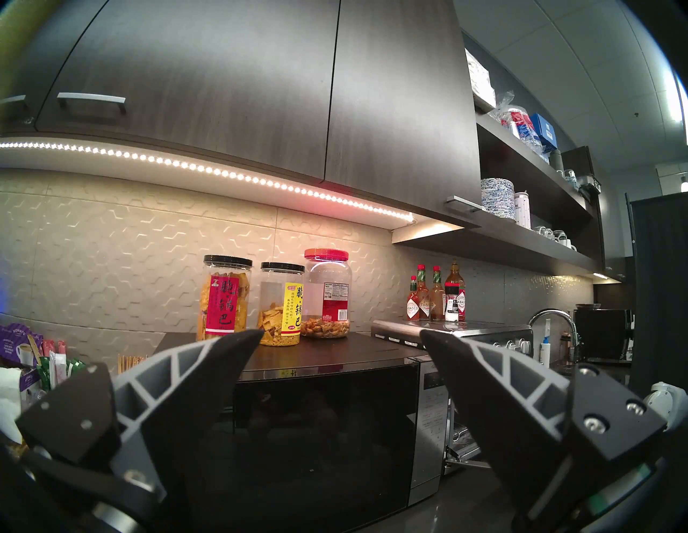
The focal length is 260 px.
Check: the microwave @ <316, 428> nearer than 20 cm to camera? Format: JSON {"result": false}
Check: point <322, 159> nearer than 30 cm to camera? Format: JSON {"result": false}
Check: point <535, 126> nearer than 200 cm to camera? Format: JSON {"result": true}
